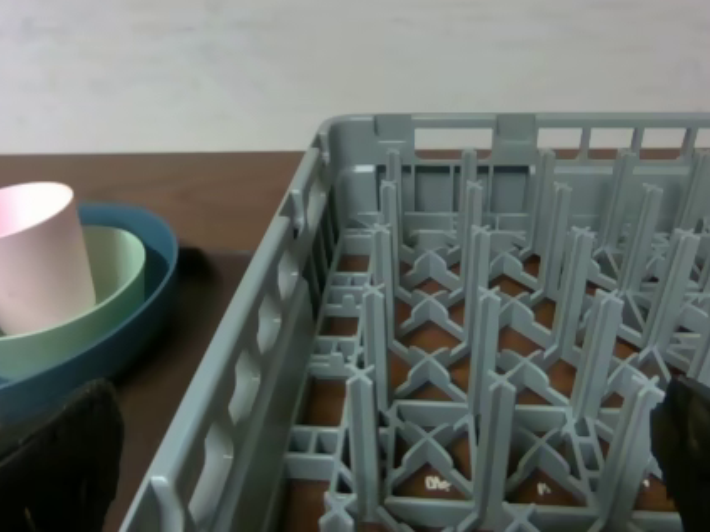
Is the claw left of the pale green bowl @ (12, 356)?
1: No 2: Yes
1
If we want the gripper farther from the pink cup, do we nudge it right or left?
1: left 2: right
2
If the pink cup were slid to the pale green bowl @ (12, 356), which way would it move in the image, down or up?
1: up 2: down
2
